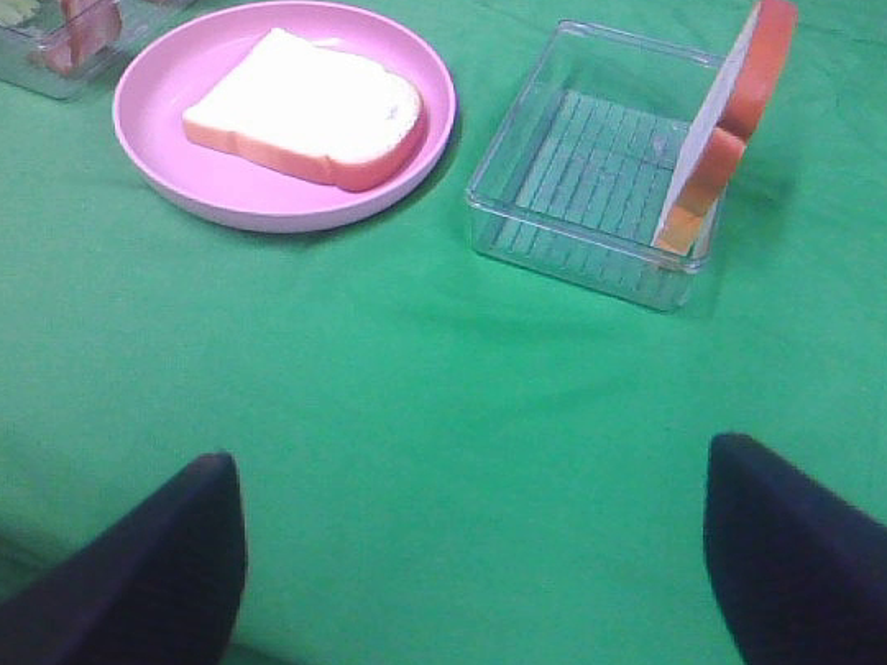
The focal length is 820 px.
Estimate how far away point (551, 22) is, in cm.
63.3
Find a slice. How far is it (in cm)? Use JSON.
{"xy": [728, 119], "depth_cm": 39.8}
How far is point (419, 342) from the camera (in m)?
0.427
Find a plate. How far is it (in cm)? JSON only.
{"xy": [224, 189], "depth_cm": 48.7}
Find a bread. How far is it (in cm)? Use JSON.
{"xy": [316, 112], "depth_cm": 49.9}
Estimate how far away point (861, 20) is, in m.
0.661
